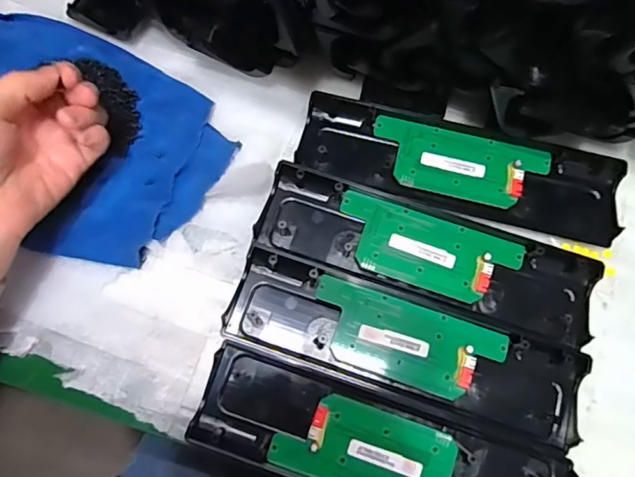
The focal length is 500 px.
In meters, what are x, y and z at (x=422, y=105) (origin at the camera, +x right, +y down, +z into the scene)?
(0.084, -0.107, 0.404)

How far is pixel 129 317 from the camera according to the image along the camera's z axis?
1.169 feet

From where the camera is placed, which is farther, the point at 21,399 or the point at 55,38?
the point at 21,399

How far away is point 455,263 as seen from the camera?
36.9 cm

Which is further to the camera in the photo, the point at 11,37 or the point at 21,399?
the point at 21,399

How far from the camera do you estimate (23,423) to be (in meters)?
1.047

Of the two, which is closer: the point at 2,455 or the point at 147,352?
the point at 147,352

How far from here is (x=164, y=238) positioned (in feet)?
1.229

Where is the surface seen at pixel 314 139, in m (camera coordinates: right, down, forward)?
(-0.002, -0.078, 0.397)

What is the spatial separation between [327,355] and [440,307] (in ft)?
0.294

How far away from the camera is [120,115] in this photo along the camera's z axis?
396 millimetres

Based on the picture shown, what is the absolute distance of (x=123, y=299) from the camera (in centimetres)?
36.0

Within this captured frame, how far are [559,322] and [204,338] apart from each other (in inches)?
10.08

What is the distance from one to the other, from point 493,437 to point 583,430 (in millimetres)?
64

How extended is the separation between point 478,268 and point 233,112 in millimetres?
225

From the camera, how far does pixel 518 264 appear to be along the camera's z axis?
37.0 cm

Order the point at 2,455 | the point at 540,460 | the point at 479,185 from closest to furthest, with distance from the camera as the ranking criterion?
the point at 540,460
the point at 479,185
the point at 2,455

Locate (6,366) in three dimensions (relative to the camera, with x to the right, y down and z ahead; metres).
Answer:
(-0.238, 0.098, 0.384)

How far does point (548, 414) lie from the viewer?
344 mm

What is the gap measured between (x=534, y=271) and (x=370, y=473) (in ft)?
0.614

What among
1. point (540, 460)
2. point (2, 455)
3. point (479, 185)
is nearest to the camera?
point (540, 460)

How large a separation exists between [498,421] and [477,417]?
15mm

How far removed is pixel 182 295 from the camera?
365 millimetres
